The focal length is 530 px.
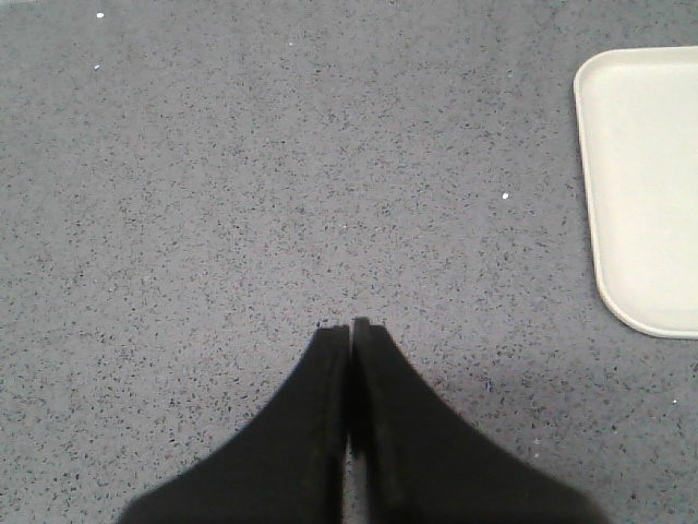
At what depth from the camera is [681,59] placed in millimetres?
394

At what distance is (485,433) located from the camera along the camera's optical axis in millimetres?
294

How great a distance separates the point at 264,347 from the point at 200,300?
60 mm

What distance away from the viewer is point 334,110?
0.43 m

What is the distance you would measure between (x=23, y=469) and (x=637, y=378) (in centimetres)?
36.5

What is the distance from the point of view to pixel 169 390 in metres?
0.34

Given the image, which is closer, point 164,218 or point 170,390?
point 170,390

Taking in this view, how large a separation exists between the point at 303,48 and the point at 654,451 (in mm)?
394

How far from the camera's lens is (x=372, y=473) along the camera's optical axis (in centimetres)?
8.0

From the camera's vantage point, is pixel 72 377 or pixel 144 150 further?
pixel 144 150

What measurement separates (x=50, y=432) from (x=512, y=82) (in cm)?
40.4

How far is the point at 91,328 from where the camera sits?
1.213 ft

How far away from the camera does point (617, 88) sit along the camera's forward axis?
0.39 meters

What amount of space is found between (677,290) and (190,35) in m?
0.45

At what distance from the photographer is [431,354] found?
0.32 meters

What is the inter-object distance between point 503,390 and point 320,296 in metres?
0.13

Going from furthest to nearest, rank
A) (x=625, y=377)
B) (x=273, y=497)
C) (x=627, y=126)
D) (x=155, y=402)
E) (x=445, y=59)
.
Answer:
(x=445, y=59), (x=627, y=126), (x=155, y=402), (x=625, y=377), (x=273, y=497)

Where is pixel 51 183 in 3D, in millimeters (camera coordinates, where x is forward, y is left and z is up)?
(443, 245, 44)

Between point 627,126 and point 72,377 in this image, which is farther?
point 627,126

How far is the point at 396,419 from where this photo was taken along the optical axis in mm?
80

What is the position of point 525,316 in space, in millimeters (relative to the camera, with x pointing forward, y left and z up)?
(325, -106, -47)

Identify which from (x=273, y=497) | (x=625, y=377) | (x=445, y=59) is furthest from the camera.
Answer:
(x=445, y=59)

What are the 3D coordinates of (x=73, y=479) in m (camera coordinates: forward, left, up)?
(0.321, 0.165, -0.144)
